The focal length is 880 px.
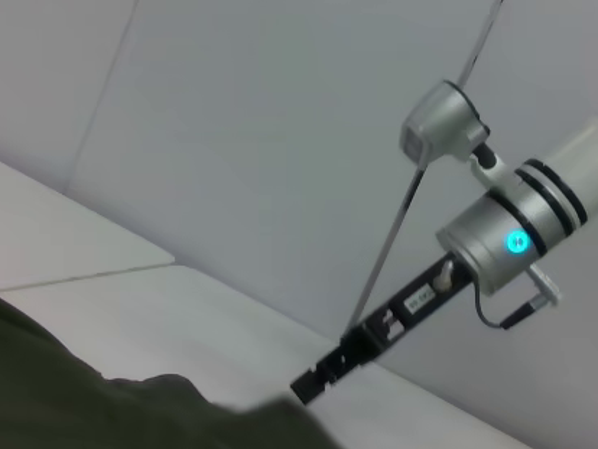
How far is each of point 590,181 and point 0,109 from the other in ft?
2.34

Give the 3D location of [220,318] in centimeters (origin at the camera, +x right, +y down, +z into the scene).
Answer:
(-7.4, 8.8, 82.5)

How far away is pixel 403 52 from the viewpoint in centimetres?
87.7

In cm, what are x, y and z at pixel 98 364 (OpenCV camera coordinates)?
(-14.0, 9.8, 61.4)

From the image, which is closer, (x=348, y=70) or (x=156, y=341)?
(x=156, y=341)

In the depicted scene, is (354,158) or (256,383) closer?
(256,383)

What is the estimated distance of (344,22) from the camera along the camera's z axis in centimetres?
89.5

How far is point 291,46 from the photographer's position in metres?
0.92

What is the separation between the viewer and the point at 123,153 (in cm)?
98.8

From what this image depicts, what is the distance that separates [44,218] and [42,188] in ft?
0.39

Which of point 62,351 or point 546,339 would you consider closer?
point 62,351

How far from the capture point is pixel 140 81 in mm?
975

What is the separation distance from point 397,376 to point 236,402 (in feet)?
0.94

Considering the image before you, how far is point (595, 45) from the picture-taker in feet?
2.69

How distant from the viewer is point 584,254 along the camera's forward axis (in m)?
0.84

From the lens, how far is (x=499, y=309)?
0.87 meters

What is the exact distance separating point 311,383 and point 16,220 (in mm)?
371
